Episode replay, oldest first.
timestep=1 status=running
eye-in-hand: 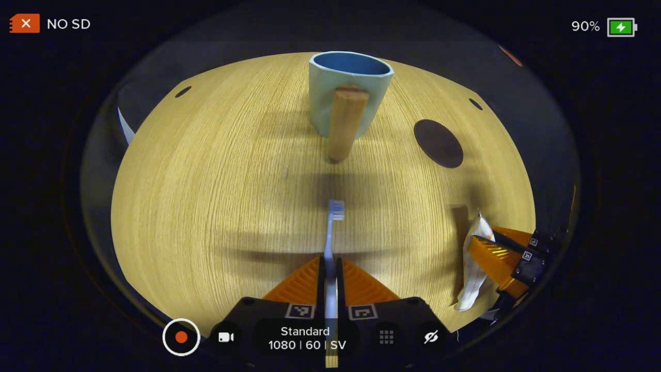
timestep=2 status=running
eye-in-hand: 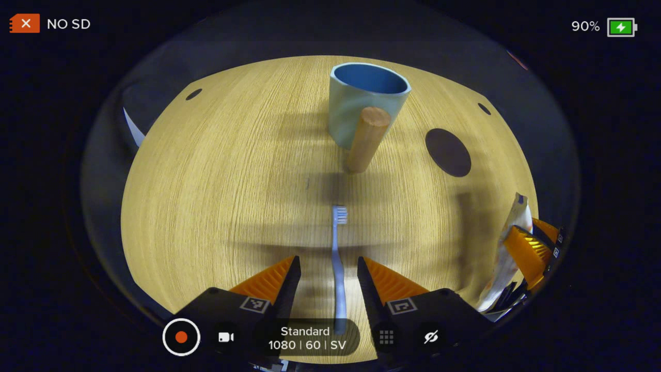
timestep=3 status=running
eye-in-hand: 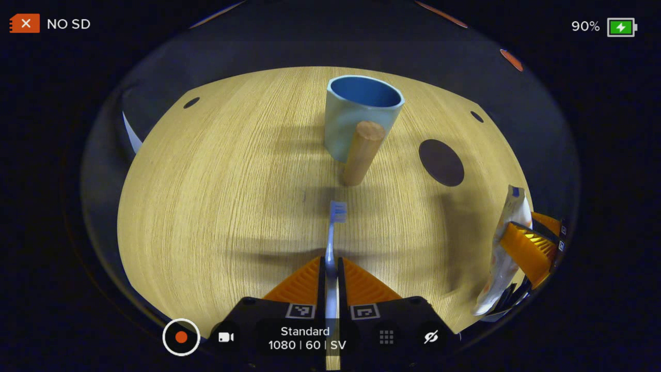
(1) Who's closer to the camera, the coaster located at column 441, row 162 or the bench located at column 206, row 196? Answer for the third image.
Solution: The closer one is the bench.
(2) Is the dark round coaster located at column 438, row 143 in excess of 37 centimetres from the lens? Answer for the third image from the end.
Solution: No
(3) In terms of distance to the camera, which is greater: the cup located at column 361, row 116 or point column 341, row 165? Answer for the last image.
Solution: point column 341, row 165
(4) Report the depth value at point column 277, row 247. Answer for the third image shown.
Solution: 15.3 centimetres from the camera.
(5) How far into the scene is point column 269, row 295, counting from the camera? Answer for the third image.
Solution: The camera is 7.7 centimetres from point column 269, row 295.
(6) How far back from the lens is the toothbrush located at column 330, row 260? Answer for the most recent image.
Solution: I'd say 12.9 centimetres.
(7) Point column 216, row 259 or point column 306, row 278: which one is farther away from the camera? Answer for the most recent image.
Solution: Point column 216, row 259.
